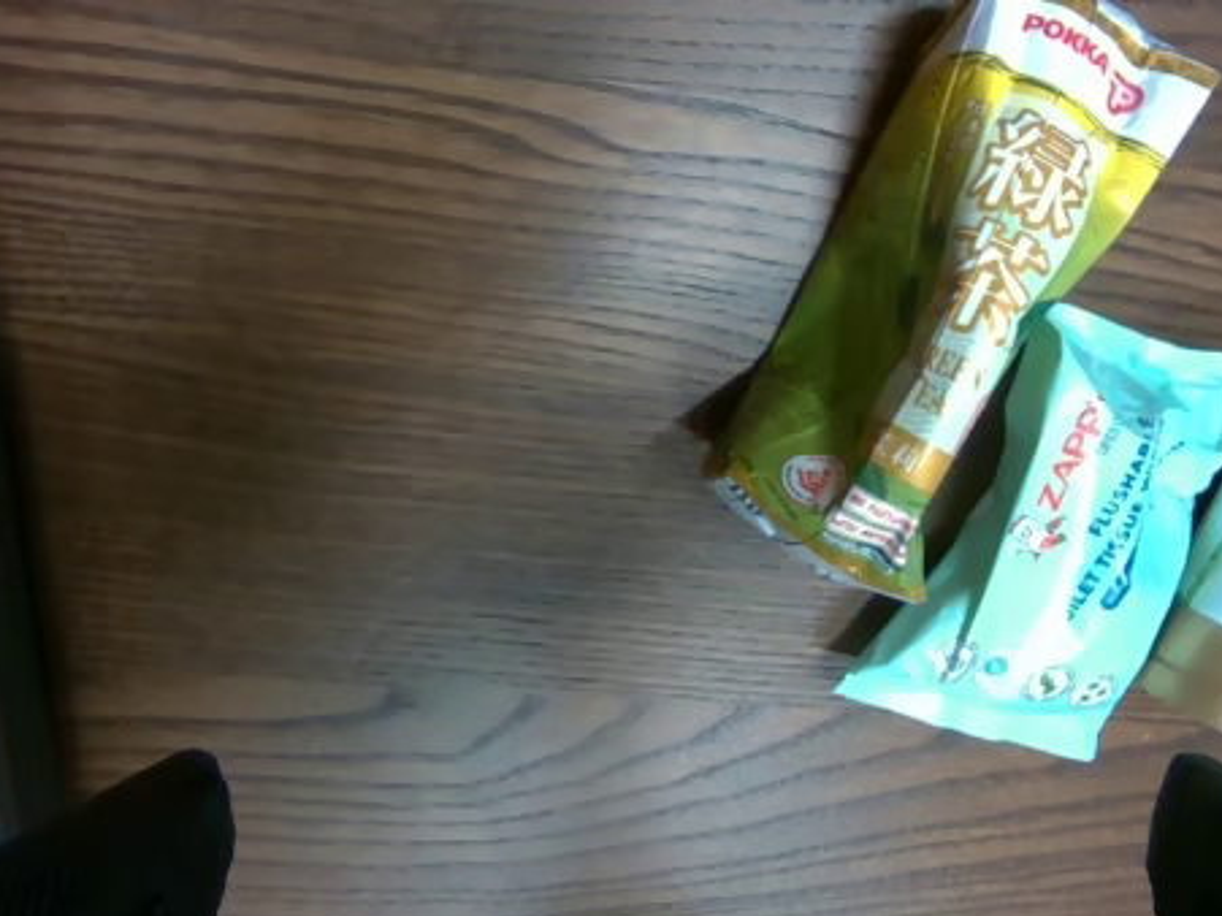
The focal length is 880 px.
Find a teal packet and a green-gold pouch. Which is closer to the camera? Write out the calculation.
Teal packet: pixel (1079, 529), depth ≈ 21.8 cm
Green-gold pouch: pixel (971, 302), depth ≈ 17.2 cm
Compare the depths: 17.2 < 21.8
Closer to the camera: green-gold pouch
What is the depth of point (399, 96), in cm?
20.6
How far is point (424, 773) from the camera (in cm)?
25.8
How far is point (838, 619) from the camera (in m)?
0.257
